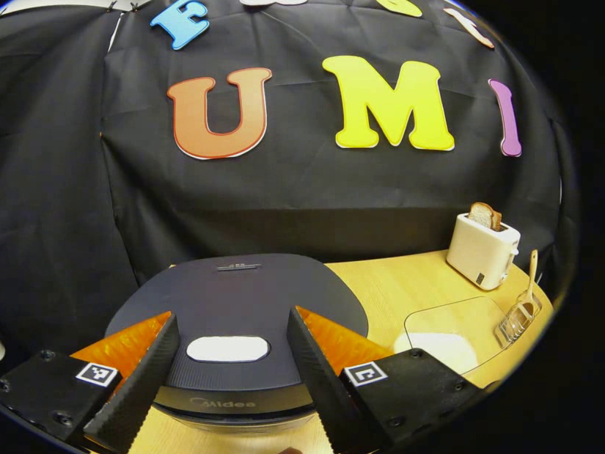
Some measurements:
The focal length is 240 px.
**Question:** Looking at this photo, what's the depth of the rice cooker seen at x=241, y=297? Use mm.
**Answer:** 195

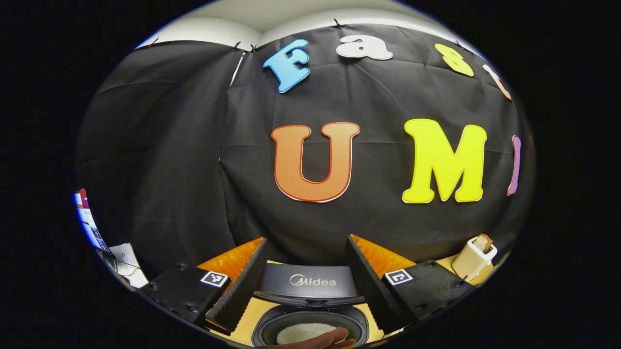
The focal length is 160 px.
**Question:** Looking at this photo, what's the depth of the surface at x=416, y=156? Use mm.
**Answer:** 365

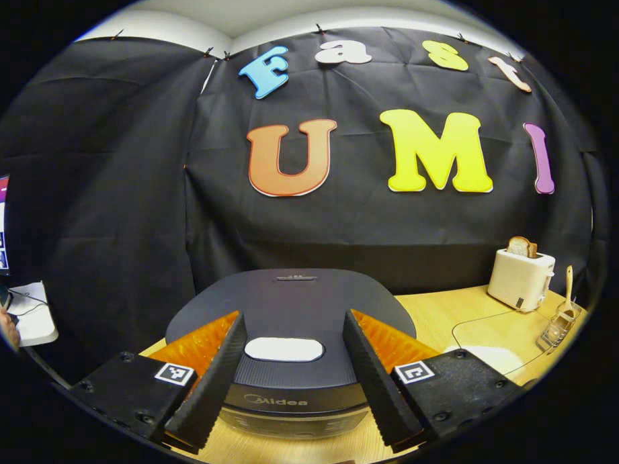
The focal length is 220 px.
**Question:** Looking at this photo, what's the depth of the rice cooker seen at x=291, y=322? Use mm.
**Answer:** 157

